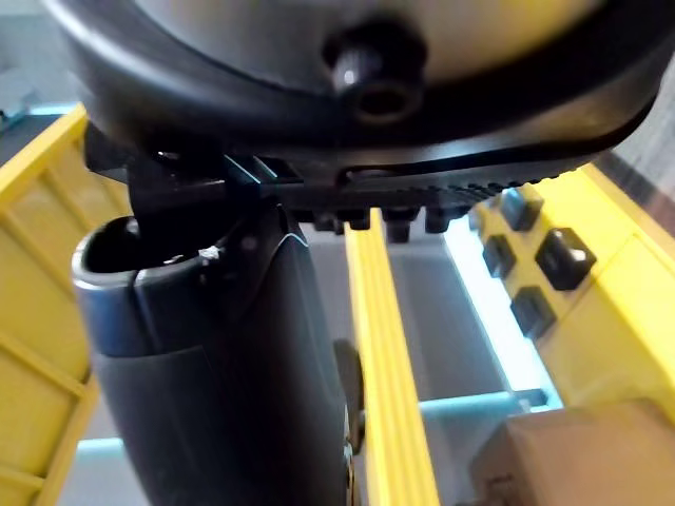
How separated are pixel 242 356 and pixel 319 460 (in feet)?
0.13

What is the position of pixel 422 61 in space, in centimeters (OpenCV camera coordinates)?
(1.1, -2.8, 4.6)

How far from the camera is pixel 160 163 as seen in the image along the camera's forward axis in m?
0.06

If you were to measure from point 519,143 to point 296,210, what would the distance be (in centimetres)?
5.3

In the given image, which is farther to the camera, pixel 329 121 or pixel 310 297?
pixel 310 297

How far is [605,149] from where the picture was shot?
6.4cm

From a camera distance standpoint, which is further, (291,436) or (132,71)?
(291,436)

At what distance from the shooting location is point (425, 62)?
47 mm

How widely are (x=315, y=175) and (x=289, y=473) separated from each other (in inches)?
2.61

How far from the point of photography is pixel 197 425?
2.34 inches

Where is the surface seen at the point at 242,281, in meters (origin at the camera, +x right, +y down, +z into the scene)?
(-0.019, 0.005, 0.060)

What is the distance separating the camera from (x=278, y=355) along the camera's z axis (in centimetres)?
6.7

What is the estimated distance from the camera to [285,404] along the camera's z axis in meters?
0.07

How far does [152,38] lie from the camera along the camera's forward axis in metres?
0.04

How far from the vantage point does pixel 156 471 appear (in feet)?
0.21

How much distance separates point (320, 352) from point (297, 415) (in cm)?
1.7

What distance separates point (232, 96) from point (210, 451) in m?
0.06

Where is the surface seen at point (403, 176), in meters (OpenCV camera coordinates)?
(0.012, -0.017, 0.067)

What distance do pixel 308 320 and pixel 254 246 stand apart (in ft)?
0.09

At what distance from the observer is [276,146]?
5.4cm

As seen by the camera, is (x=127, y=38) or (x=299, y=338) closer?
(x=127, y=38)
